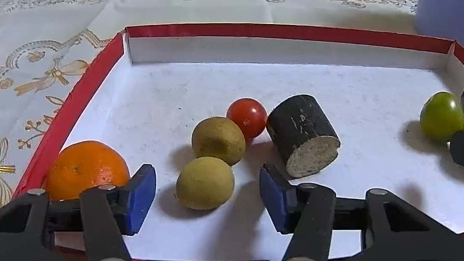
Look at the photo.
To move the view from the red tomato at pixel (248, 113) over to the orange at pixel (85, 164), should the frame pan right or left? Left
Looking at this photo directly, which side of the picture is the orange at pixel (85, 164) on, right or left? Left
